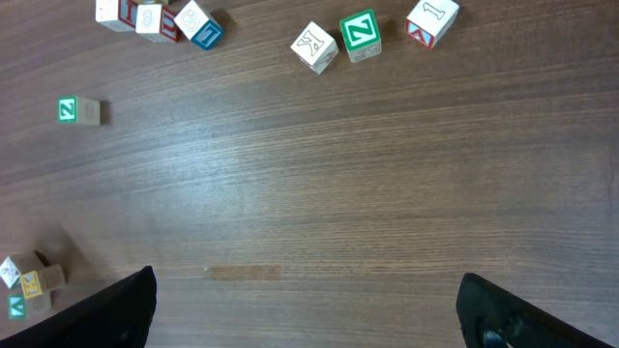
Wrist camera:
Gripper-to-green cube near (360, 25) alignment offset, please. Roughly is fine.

4cm to the right; 8cm up

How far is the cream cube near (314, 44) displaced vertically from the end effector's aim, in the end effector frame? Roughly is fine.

6cm up

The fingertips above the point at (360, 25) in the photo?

no

